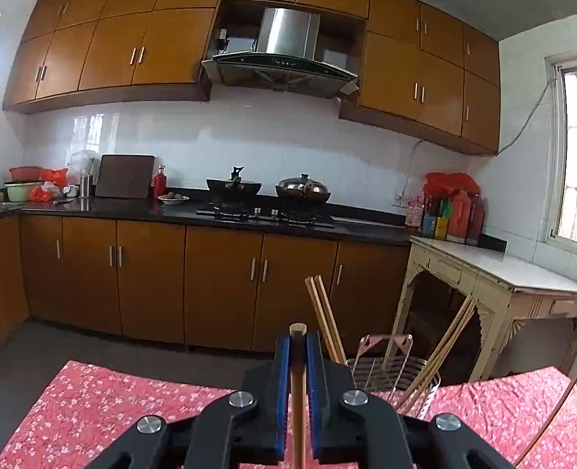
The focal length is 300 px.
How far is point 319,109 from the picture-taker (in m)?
1.874

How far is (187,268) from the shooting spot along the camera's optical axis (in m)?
1.397

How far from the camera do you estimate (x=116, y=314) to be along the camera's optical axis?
139.9 centimetres

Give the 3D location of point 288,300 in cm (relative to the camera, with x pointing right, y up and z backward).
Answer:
(0.2, -33.5, -149.1)

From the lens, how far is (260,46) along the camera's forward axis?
147.6 centimetres

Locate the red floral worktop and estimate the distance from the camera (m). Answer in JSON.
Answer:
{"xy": [97, 415], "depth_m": 0.305}

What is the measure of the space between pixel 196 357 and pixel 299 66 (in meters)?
1.642

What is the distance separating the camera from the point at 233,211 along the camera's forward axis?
5.117 feet

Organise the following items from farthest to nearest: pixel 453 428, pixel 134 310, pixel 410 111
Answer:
pixel 410 111 → pixel 134 310 → pixel 453 428

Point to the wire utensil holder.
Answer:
(389, 372)

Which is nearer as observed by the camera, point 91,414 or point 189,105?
point 91,414

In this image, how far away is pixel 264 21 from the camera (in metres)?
1.436

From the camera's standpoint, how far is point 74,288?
133.9 centimetres

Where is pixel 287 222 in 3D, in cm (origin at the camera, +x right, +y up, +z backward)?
(-0.5, 6.1, -150.6)

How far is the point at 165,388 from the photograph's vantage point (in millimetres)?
409

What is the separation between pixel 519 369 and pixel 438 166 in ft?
5.073

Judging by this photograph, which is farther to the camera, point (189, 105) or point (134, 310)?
point (189, 105)

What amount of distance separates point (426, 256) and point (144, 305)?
143.9 centimetres

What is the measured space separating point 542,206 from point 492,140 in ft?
2.065
